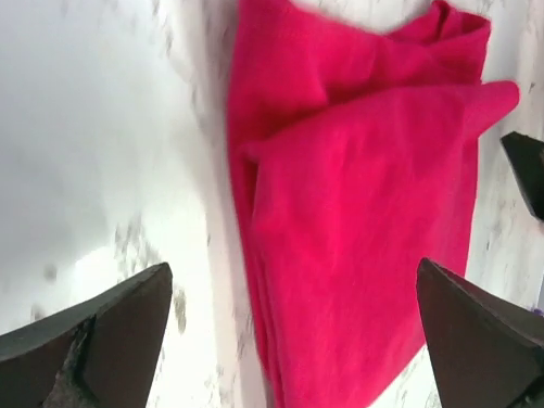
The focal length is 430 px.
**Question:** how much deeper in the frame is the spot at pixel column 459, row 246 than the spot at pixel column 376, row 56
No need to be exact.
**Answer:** About 4 in.

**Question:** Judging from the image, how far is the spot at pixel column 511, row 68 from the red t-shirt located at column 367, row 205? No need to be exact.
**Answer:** It comes to 11 in.

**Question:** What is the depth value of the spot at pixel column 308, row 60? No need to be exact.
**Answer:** 7 in from the camera.

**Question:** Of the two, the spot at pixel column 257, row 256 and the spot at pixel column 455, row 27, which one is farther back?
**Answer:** The spot at pixel column 455, row 27, I'd say.

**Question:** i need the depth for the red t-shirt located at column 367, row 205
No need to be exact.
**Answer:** Maybe 9 in.

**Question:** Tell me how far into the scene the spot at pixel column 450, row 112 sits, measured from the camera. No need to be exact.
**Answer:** Roughly 9 in from the viewpoint.

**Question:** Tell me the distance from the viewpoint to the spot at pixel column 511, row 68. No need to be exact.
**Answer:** About 15 in.

